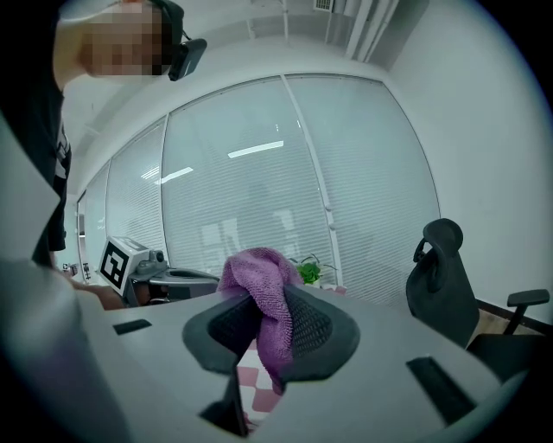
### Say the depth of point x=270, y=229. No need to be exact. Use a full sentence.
Judging by eye, point x=270, y=229 is 75cm from the camera.

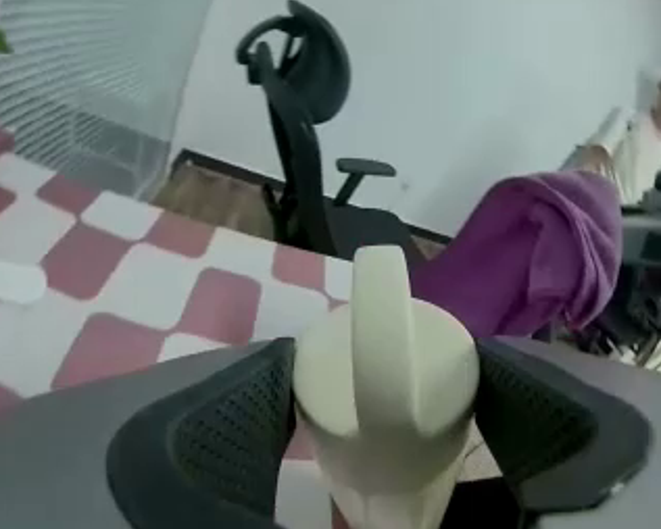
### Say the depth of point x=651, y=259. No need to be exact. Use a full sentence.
Judging by eye, point x=651, y=259 is 15cm from the camera.

